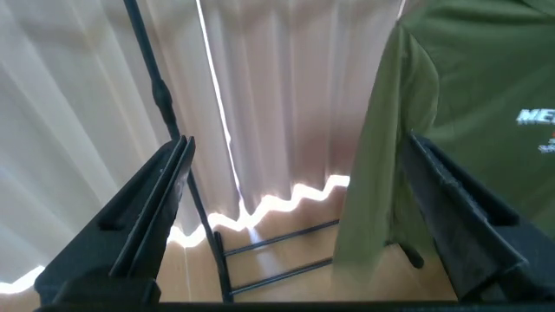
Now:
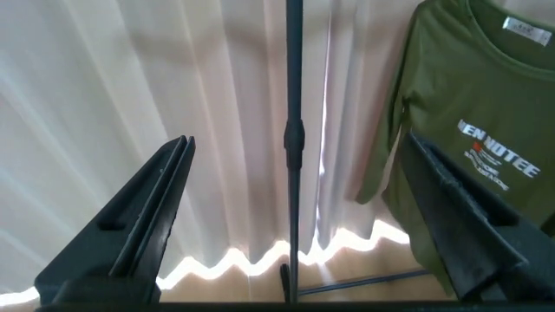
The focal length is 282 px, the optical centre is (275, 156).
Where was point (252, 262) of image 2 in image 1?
[187, 234]
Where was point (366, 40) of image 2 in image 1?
[231, 22]
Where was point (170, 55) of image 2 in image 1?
[63, 42]
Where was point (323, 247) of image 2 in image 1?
[248, 211]
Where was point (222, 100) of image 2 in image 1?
[120, 79]
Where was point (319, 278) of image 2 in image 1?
[248, 241]
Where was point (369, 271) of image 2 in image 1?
[291, 228]
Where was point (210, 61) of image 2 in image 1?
[101, 46]
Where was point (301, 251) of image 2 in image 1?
[229, 218]
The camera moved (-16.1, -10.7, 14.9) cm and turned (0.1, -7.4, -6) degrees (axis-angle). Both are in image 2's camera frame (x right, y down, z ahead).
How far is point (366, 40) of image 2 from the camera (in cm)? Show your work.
Same point in image 1: (231, 22)
Lens distortion: small
Corrected for the turn = (231, 22) rotated by (-0.1, 7.4, 6) degrees = (282, 22)
Shift in x = 282 - 366 = -84 px
Pixels from centre = 282 - 275 = 7 px
Depth = (focal length × move right - pixels from centre × move ahead) / shift = (282 × (-16.1) - 7 × 14.9) / (-84) = (-4540.2 - 104.3) / (-84) = -4644.5 / (-84) = 55.3 cm
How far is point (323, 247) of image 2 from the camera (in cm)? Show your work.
Same point in image 1: (248, 211)
Lens distortion: small
Corrected for the turn = (248, 211) rotated by (-0.1, 7.4, 6) degrees = (279, 210)
Shift in x = 279 - 323 = -44 px
Pixels from centre = 279 - 275 = 4 px
Depth = (focal length × move right - pixels from centre × move ahead) / shift = (282 × (-16.1) - 4 × 14.9) / (-44) = (-4540.2 - 59.6) / (-44) = -4599.8 / (-44) = 104.5 cm
